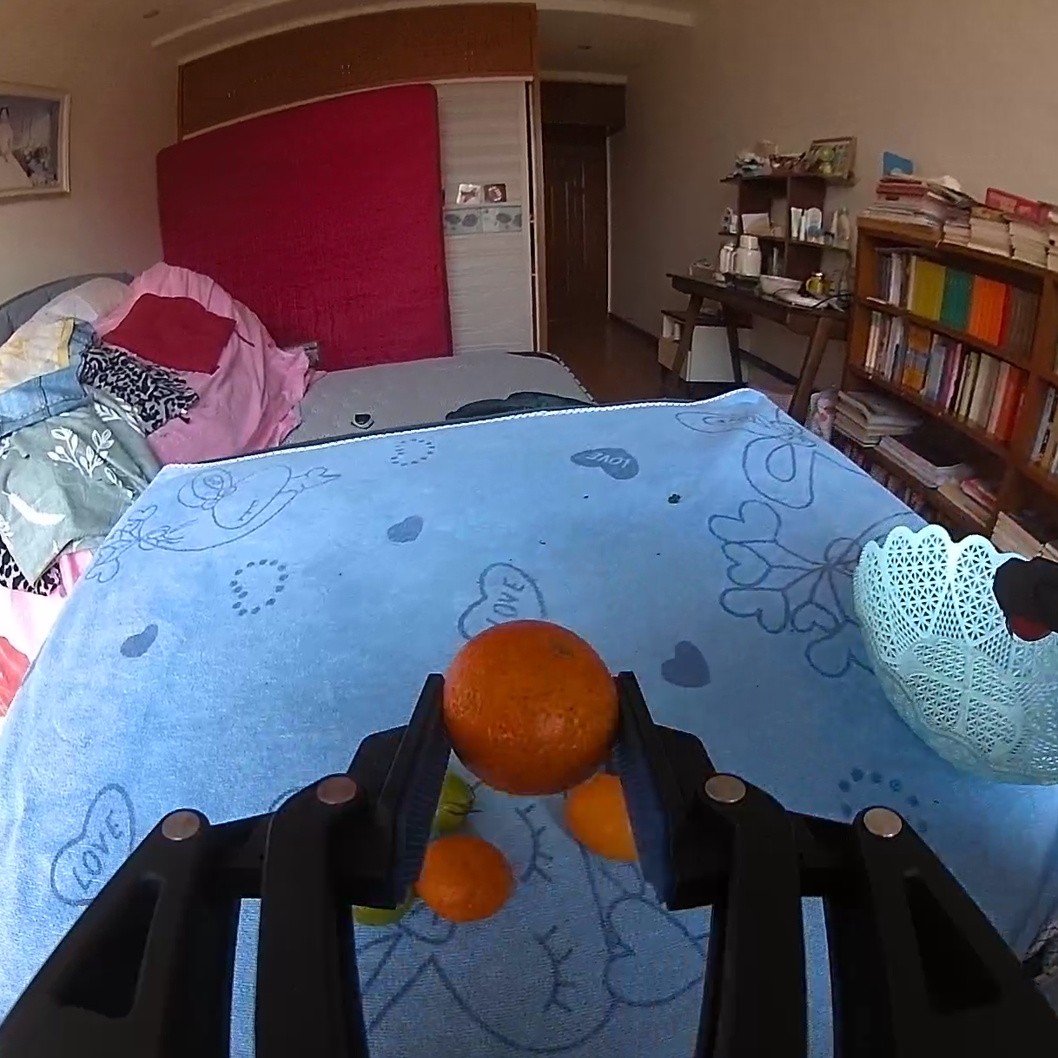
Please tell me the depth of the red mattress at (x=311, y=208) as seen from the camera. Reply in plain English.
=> The distance between the lens and the red mattress at (x=311, y=208) is 94.7 in.
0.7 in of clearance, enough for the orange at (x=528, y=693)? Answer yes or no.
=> no
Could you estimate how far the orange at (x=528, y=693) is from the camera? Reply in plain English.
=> The camera sees the orange at (x=528, y=693) at a depth of 3.8 in.
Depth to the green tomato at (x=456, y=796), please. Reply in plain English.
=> The depth of the green tomato at (x=456, y=796) is 8.6 in.
